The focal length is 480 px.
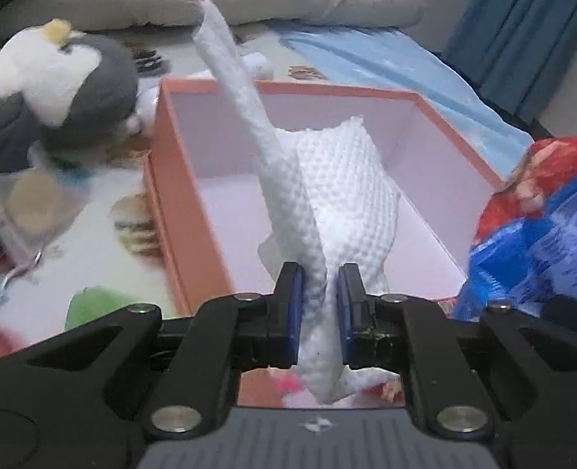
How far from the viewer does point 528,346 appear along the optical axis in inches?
3.19

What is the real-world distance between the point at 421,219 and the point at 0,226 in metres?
0.455

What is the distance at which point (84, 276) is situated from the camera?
0.394 meters

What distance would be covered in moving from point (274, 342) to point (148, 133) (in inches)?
18.27

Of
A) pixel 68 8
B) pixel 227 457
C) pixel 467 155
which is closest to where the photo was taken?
pixel 227 457

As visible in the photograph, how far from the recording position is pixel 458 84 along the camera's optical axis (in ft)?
3.056

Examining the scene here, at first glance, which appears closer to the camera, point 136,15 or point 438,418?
point 438,418

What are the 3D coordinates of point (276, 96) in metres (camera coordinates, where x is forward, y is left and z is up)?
(0.480, 0.013, 0.140)

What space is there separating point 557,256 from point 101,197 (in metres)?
0.411

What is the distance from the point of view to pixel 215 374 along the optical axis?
0.079m

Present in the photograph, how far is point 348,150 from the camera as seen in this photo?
19.1 centimetres

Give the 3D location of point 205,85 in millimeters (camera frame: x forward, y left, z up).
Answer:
(439, 80, 138)

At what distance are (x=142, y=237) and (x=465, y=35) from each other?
238.6cm

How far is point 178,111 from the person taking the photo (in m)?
0.445

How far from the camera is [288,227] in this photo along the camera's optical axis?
0.152m

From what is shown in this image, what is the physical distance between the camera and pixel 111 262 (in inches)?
16.33

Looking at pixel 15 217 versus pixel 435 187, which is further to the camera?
pixel 435 187

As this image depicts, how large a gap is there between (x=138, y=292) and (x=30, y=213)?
12.0 cm

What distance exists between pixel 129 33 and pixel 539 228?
676 mm

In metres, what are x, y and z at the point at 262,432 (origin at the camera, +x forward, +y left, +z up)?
(0.064, 0.004, -0.028)

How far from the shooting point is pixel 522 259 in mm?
188

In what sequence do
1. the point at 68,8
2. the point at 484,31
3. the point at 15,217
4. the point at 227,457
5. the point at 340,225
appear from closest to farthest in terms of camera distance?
1. the point at 227,457
2. the point at 340,225
3. the point at 15,217
4. the point at 68,8
5. the point at 484,31

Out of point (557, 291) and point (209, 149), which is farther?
point (209, 149)
